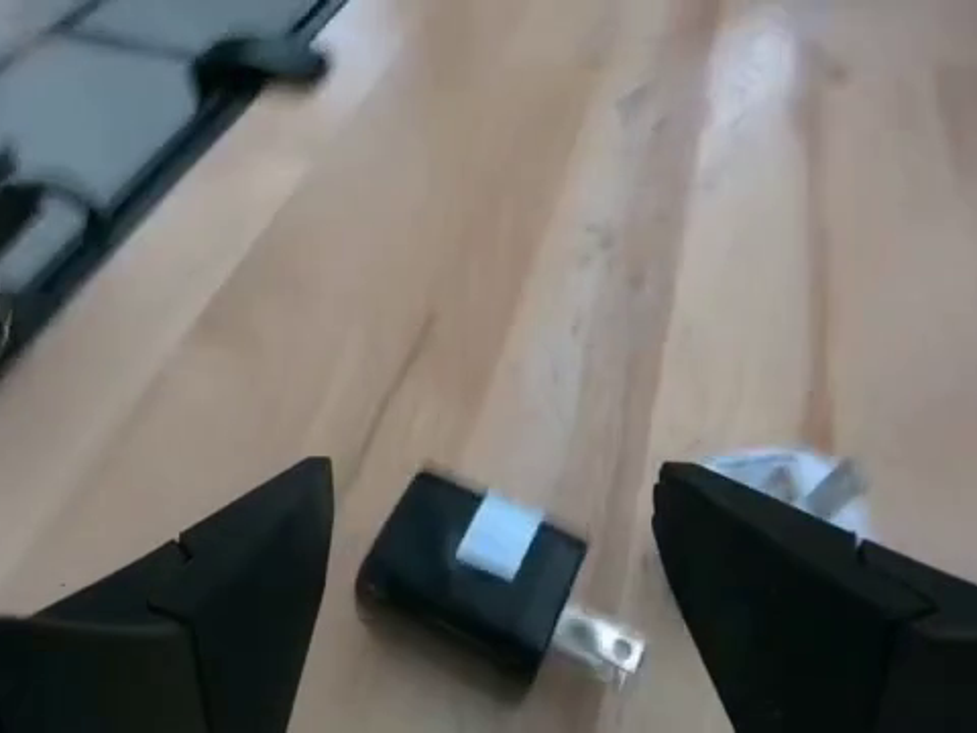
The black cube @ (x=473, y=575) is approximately 3.8 centimetres in width.
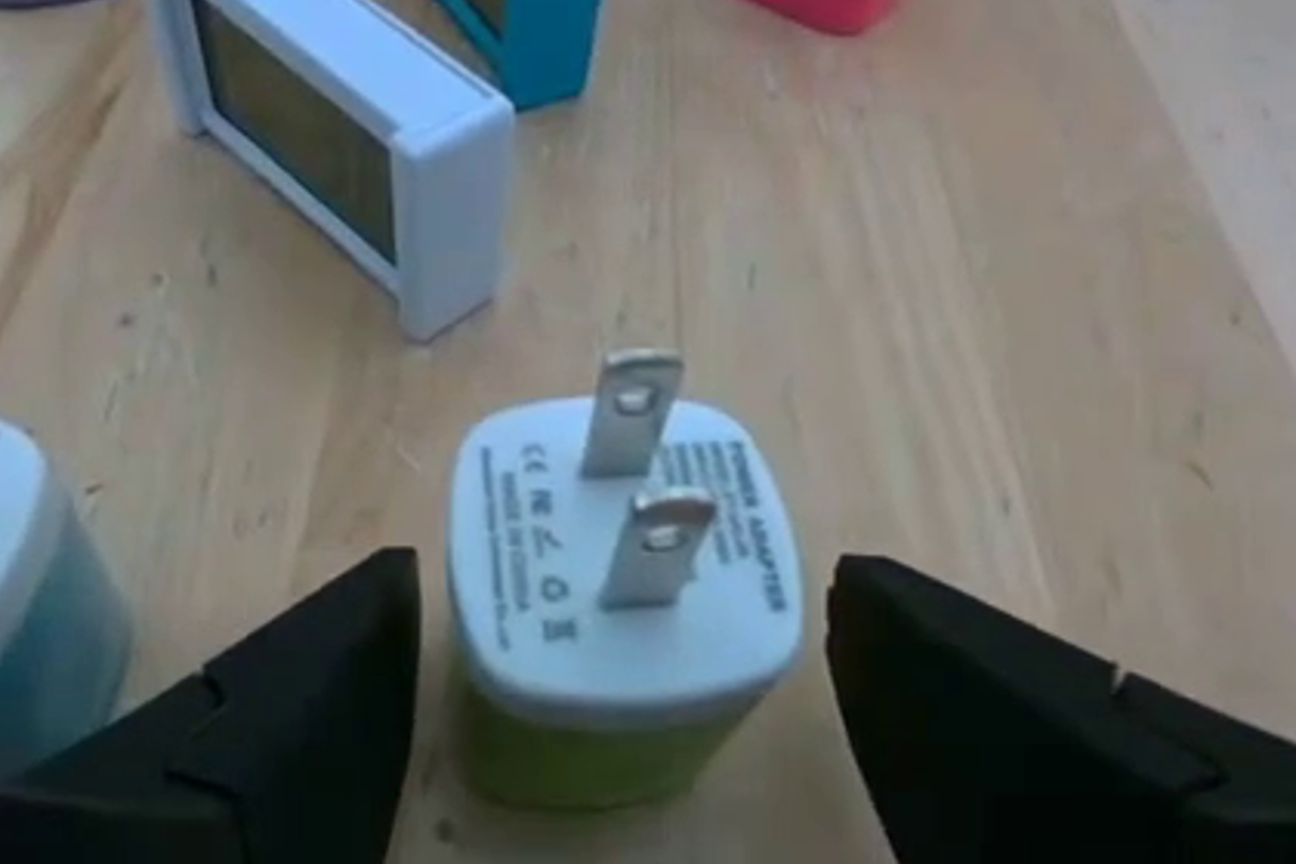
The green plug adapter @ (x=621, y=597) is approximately 3.0 centimetres in width.
